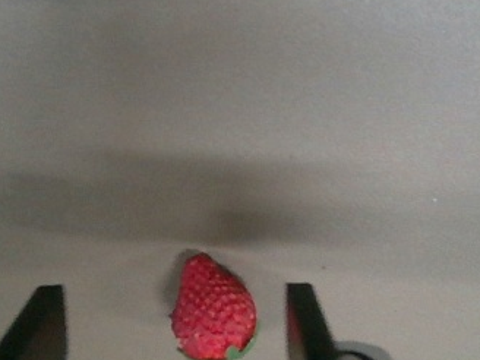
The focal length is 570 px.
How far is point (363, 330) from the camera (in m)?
0.220
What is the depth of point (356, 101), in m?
0.189
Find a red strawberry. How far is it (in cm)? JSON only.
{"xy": [214, 316], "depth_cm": 19.5}
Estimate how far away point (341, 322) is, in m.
0.219
